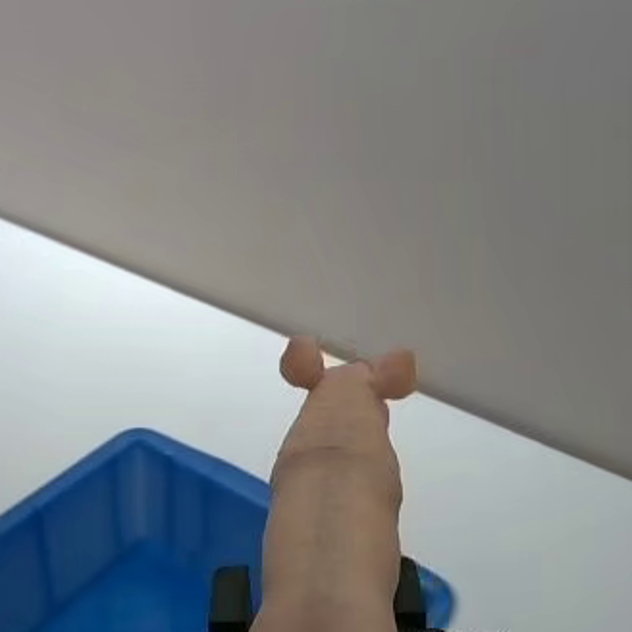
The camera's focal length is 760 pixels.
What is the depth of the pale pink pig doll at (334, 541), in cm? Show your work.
Real size ≈ 2.8 cm
Edge pixels: (265, 538), (399, 545)
Apparent size = sqrt((399 - 265)^2 + (545 - 538)^2) = 134 px
Distance from the camera = focal length * real size / apparent size = 760 * 2.8 / 134 = 15.9 cm
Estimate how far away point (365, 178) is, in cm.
51.3
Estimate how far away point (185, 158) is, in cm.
58.8
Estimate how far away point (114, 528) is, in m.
0.38
